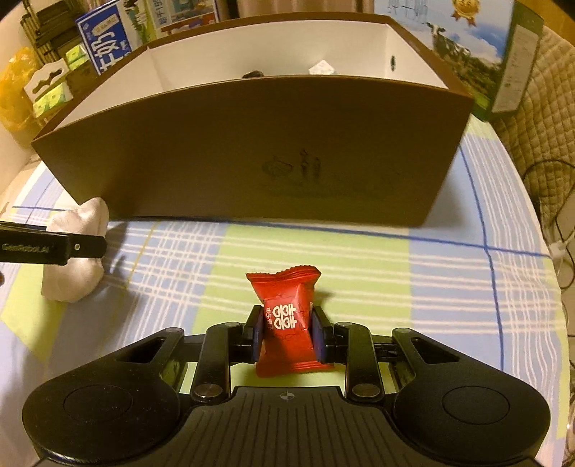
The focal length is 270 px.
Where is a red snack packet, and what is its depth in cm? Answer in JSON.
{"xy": [286, 292], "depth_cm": 13.7}
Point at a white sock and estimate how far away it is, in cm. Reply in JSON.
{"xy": [68, 282], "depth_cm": 17.0}
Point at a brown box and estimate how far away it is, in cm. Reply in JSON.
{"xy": [168, 135], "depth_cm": 14.5}
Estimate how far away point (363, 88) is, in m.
0.11
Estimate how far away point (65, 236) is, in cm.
14.2
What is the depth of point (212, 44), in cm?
27.9
